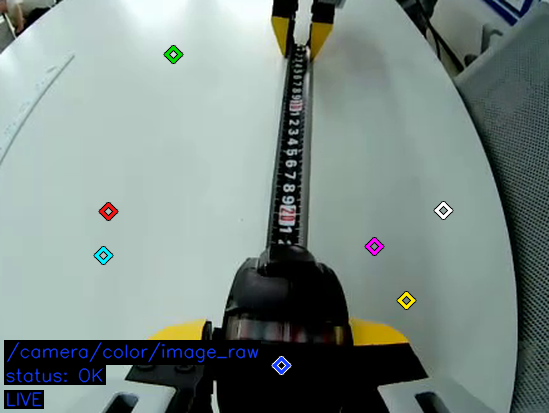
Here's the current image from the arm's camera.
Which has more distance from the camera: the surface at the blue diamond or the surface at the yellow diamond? surface at the yellow diamond
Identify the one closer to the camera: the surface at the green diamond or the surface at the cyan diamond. surface at the cyan diamond
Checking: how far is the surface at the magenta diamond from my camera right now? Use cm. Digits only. 17.1
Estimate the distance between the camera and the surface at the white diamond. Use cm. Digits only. 18.3
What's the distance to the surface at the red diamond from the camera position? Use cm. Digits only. 18.1
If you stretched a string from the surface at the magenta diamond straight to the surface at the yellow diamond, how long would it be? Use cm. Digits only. 4.4
